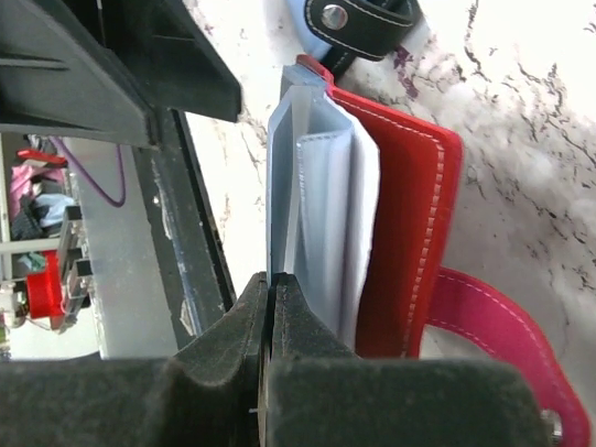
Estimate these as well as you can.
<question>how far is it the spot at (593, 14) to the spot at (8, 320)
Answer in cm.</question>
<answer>121.2 cm.</answer>
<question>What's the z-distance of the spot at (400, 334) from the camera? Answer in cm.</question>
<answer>13.5 cm.</answer>
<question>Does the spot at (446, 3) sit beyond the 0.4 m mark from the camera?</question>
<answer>No.</answer>
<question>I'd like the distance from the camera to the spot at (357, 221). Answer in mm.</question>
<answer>125 mm.</answer>
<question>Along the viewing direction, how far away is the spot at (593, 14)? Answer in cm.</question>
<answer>12.5 cm.</answer>
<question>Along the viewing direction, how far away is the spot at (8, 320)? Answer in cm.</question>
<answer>101.0 cm.</answer>
